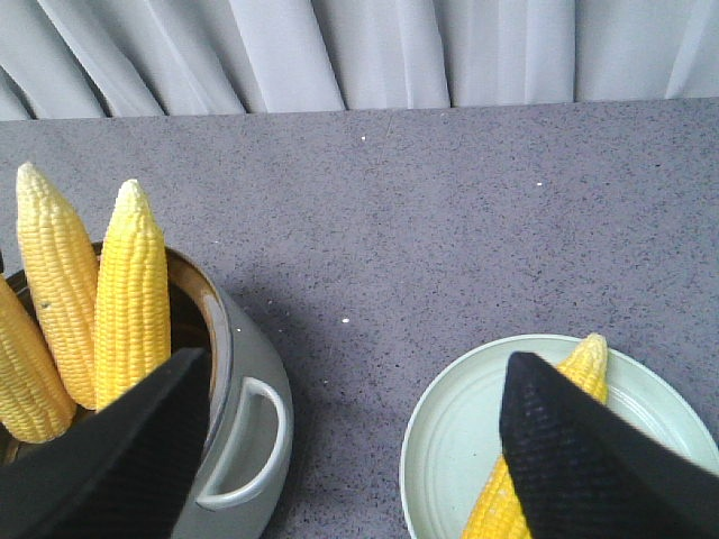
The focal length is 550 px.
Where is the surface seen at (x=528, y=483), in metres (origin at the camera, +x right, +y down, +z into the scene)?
(0.032, 0.044, 0.107)

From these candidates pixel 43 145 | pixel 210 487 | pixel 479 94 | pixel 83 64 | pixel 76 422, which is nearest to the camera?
pixel 210 487

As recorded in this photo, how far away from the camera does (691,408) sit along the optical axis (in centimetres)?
37.5

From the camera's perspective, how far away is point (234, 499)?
0.289 metres

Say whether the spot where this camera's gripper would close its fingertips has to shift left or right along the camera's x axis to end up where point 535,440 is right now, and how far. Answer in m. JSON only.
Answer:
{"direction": "right", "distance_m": 0.032}

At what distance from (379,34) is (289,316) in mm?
306

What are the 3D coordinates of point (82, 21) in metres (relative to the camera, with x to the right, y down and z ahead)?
(-0.306, -0.256, 0.623)

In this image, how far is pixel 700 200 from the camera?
1.569 feet

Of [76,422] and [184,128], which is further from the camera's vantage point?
[184,128]

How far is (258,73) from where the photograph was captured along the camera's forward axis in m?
0.638

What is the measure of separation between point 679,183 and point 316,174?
34.7 cm

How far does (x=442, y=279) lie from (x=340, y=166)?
0.189 meters

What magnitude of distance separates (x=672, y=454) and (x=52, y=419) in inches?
16.88

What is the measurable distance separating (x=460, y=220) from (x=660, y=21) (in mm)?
252

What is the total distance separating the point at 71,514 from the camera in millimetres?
64

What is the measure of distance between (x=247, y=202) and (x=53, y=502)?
1.810 feet

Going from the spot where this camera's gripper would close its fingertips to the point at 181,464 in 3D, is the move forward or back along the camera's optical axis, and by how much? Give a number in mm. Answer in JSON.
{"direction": "back", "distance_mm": 17}

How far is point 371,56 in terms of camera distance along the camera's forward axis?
60.5 centimetres

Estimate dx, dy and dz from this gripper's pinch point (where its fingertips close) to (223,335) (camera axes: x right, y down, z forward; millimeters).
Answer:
(-82, 20, 216)

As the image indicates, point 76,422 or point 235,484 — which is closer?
point 235,484

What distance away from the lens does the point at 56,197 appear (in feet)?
1.190

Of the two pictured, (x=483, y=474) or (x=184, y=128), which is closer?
(x=483, y=474)

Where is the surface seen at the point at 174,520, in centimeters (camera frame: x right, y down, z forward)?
(-3.3, 4.9, 10.2)

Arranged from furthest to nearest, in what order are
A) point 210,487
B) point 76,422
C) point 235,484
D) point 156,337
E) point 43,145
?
point 43,145
point 76,422
point 156,337
point 235,484
point 210,487

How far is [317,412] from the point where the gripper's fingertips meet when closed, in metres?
0.336

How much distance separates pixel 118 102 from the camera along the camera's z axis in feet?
2.391

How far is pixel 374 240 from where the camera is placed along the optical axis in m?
0.532
